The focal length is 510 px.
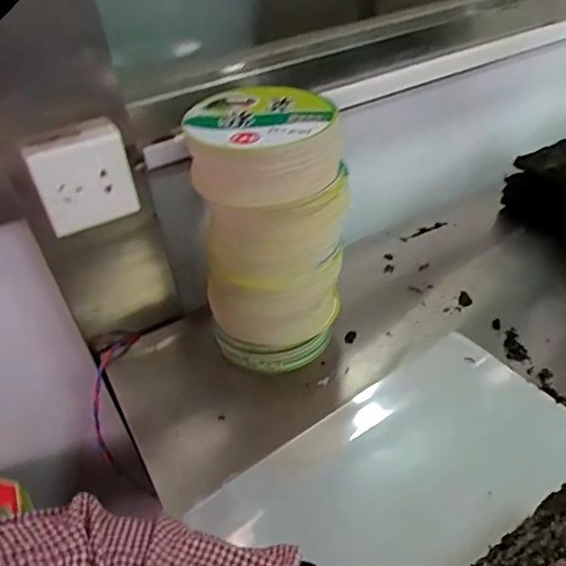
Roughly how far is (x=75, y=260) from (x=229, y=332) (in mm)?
295

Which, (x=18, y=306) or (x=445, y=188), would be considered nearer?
(x=18, y=306)

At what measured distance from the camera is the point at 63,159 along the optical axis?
482mm

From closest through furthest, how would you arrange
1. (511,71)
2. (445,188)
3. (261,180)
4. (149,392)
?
(261,180)
(149,392)
(511,71)
(445,188)

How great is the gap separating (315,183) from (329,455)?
0.906 feet

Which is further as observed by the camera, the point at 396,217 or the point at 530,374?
the point at 396,217

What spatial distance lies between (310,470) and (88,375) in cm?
29.5

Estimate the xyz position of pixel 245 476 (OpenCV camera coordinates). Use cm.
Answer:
(-3.9, 20.1, 52.8)

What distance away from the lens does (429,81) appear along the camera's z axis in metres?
0.690

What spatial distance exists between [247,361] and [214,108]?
0.902 feet

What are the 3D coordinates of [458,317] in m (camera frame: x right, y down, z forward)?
(0.216, 0.042, 0.626)

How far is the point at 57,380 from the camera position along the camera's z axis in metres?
0.611

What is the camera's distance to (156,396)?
693mm

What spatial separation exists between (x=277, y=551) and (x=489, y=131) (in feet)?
2.492

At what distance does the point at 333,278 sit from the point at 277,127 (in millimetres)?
166

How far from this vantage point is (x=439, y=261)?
84.3 centimetres

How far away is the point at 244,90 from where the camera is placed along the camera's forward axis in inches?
20.42

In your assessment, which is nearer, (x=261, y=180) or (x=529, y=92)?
(x=261, y=180)

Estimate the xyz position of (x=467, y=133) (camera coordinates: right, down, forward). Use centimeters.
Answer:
(29.7, -24.1, 81.9)

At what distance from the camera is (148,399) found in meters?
0.694

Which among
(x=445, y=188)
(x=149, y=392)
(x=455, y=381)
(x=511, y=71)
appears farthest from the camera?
(x=445, y=188)

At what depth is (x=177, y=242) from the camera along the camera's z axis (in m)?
0.738

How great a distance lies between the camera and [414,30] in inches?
26.53
